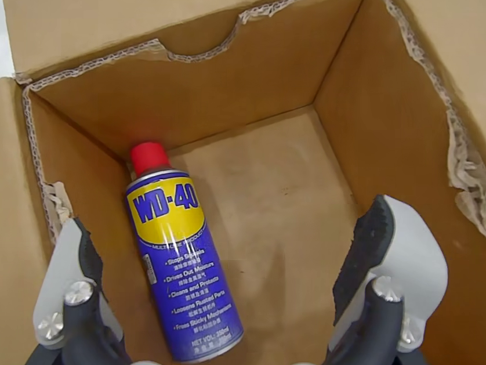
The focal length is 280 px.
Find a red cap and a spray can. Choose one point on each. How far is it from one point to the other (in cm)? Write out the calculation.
Red cap: pixel (147, 155), depth: about 25.2 cm
Spray can: pixel (198, 314), depth: about 21.6 cm
Gap across the image: about 14.0 cm
Depth gap = 25.2 - 21.6 = 3.6 cm
Total distance = sqrt(gap across the image^2 + depth gap^2) = sqrt(14.0^2 + 3.6^2) = 14.5 cm
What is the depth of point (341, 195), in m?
0.289
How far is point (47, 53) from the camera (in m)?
0.155
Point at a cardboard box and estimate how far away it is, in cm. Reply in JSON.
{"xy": [309, 80], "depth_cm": 25.3}
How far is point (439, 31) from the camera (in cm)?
14.9
